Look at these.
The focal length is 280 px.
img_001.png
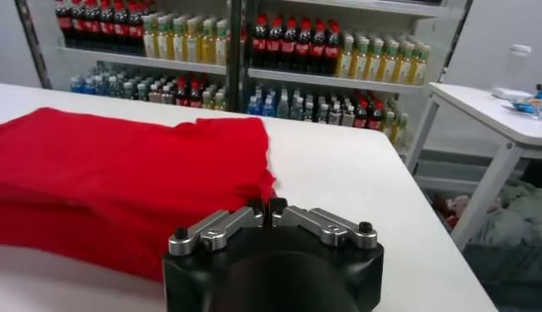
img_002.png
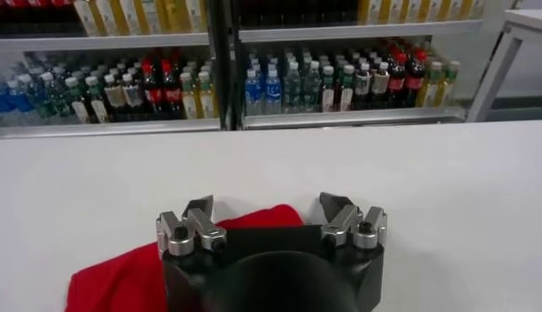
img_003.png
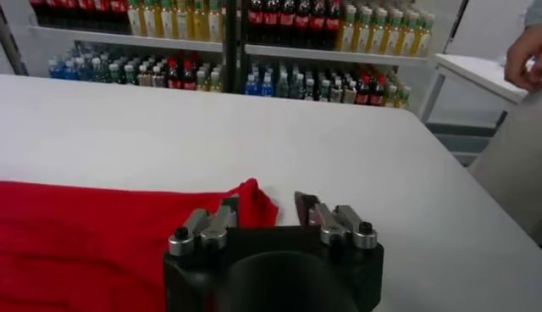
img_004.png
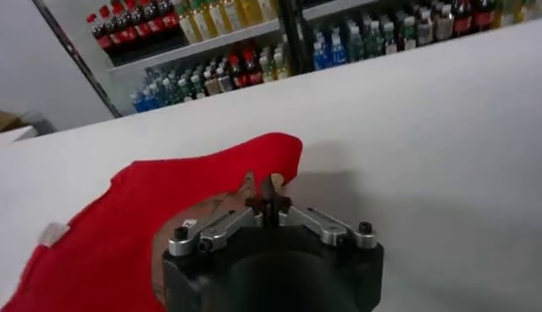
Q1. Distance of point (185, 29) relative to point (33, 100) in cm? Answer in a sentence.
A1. Measured point to point, point (33, 100) and point (185, 29) are 171.8 centimeters apart.

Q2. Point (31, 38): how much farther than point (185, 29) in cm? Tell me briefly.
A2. Relative to point (185, 29), point (31, 38) is further back by 62.5 centimeters.

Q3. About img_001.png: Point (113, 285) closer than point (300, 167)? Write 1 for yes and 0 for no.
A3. 1

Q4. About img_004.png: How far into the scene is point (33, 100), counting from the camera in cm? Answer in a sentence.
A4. From the look of it, point (33, 100) is 210.1 centimeters from the camera.

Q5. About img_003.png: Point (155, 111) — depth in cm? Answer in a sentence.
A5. Seen from the camera, point (155, 111) lies at a depth of 52.5 centimeters.

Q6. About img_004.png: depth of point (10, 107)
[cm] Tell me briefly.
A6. The camera is separated from point (10, 107) by 215.6 centimeters.

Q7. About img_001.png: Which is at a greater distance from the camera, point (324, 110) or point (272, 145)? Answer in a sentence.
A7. Between point (272, 145) and point (324, 110), the one that lies farther from the camera is point (324, 110).

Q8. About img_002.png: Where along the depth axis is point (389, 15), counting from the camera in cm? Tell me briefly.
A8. Point (389, 15) sits 95.5 centimeters from the camera.

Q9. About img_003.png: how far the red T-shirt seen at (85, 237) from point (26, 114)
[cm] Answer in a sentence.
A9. The estimated distance from point (26, 114) to the red T-shirt seen at (85, 237) is 33.3 centimeters.

